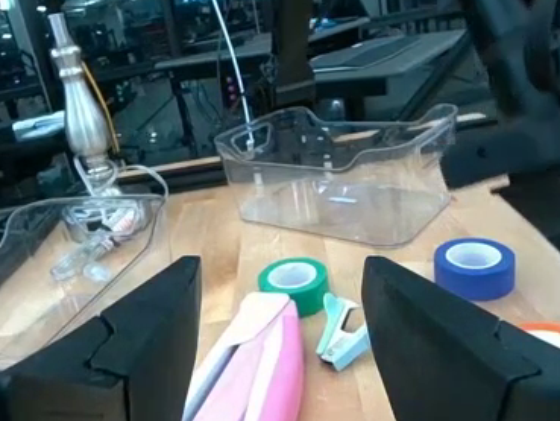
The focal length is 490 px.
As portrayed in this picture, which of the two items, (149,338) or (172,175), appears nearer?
(149,338)

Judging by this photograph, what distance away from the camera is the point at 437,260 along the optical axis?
430mm

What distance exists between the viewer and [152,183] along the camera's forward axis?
765 millimetres

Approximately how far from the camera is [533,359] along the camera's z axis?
66mm

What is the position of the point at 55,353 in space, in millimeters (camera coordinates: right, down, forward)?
(-29, 18, 61)

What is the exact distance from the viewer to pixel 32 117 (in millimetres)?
2191

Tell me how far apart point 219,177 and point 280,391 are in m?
0.514

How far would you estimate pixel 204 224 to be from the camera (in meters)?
0.636

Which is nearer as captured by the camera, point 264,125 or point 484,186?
point 484,186

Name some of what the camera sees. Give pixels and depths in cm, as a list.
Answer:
- pink stapler [254, 370]: 31.9 cm
- green roll [292, 280]: 43.3 cm
- blue roll [477, 266]: 41.4 cm

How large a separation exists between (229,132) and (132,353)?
602mm

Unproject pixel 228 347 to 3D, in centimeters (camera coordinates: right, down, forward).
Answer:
(-3.7, 9.5, 34.5)

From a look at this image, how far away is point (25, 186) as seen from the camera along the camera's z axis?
9.532 feet

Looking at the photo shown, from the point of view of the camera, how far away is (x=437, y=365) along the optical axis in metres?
0.077

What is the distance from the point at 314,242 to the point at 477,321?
1.535ft

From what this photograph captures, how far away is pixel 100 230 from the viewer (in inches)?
23.86

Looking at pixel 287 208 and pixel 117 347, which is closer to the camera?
pixel 117 347

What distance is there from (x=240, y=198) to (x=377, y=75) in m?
0.657
